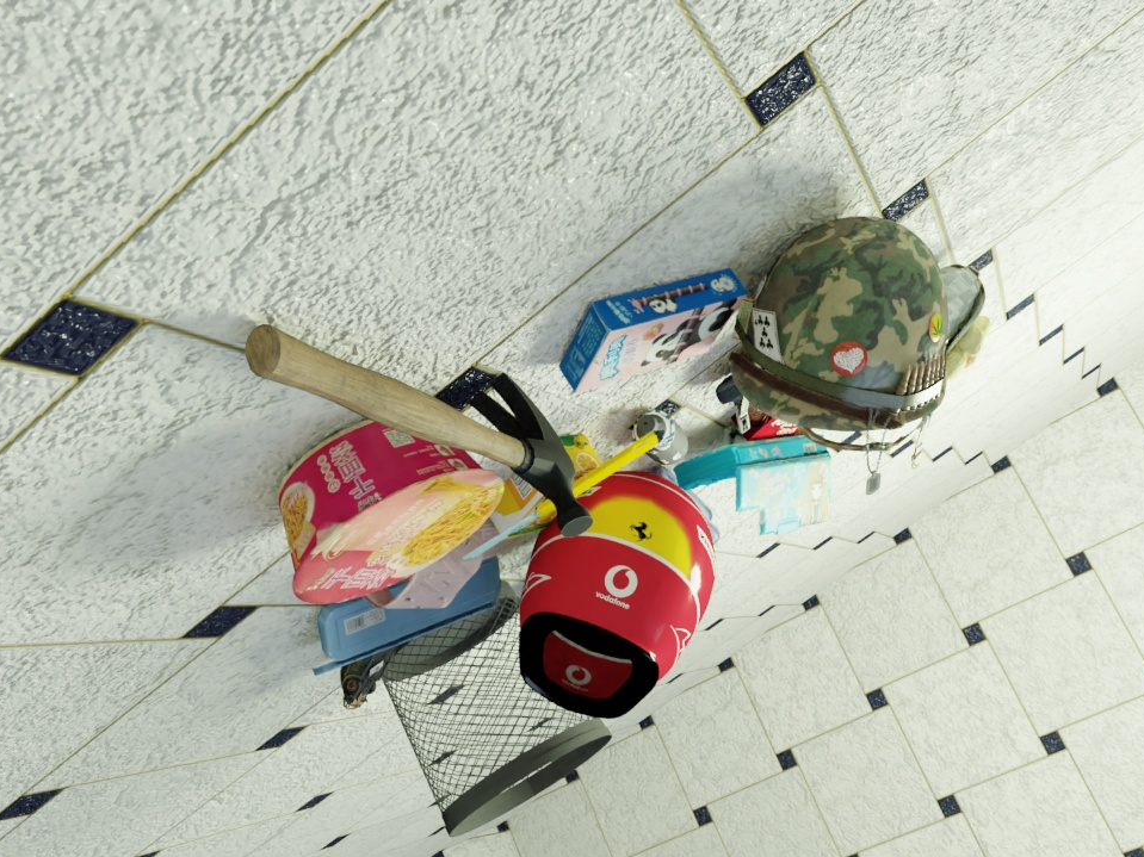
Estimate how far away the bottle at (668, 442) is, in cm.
114.5
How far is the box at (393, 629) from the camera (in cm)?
116.5
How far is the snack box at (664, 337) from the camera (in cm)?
92.8
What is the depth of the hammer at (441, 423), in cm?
76.7
